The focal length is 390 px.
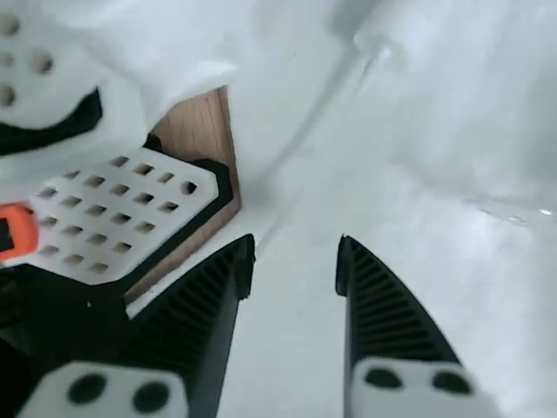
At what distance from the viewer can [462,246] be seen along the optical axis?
0.167m

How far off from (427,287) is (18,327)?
0.540ft

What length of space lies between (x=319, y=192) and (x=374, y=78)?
0.052m

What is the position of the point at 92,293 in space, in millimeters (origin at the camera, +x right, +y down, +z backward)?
(-76, 33, -155)

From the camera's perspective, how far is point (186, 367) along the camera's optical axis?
83mm

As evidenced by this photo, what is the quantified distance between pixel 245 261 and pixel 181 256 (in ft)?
0.155

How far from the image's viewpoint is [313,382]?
0.539 feet

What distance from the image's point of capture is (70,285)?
15.4cm

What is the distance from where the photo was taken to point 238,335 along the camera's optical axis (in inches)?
6.43

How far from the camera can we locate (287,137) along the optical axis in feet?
0.532

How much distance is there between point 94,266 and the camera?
0.152 metres

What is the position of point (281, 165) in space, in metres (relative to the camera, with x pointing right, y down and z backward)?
(-0.002, -0.018, -0.163)

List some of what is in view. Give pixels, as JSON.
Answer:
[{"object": "clear bottle", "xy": [487, 166]}]

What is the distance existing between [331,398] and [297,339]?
29 millimetres

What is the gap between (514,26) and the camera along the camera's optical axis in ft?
0.534
